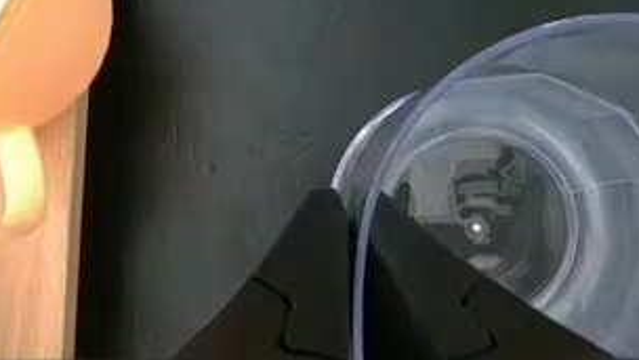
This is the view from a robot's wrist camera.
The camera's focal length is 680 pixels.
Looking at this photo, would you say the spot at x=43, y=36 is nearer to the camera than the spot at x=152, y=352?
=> yes
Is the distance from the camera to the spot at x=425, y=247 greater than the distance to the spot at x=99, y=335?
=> no
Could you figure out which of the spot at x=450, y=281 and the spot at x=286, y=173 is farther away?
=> the spot at x=286, y=173
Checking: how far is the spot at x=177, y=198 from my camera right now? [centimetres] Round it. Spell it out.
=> twenty-eight centimetres
